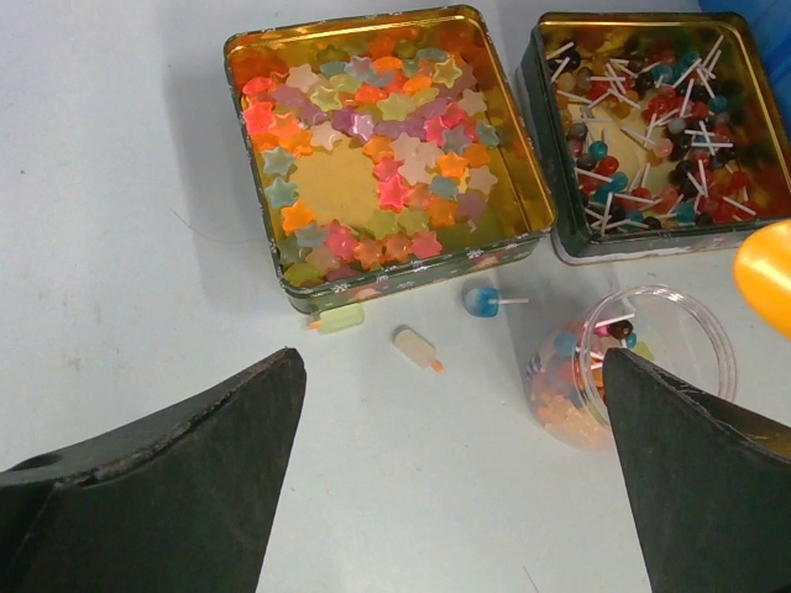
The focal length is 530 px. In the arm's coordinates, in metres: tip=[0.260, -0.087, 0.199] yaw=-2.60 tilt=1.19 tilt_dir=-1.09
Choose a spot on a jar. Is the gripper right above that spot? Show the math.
Jar: at (676, 336)
Where the gripper would land: (402, 416)
Error right in the picture ≈ 0.193 m
Error up in the picture ≈ 0.059 m
Picture right, in the arm's axes = (cos(yaw), sin(yaw)) = (cos(-2.60), sin(-2.60)) = (-0.857, -0.516)
Picture up, in the arm's axes = (-sin(yaw), cos(yaw)) = (0.516, -0.857)
Move = error right × picture right + error up × picture up = 0.193 × (-0.857, -0.516) + 0.059 × (0.516, -0.857) = (-0.135, -0.150) m
Goal = tip + move = (0.260, -0.087) + (-0.135, -0.150) = (0.125, -0.237) m
Distance to move = √((-0.135)² + (-0.150)²) = 0.202 m
Lined up (within 0.02 m)? 0.202 ≥ 0.02, so no
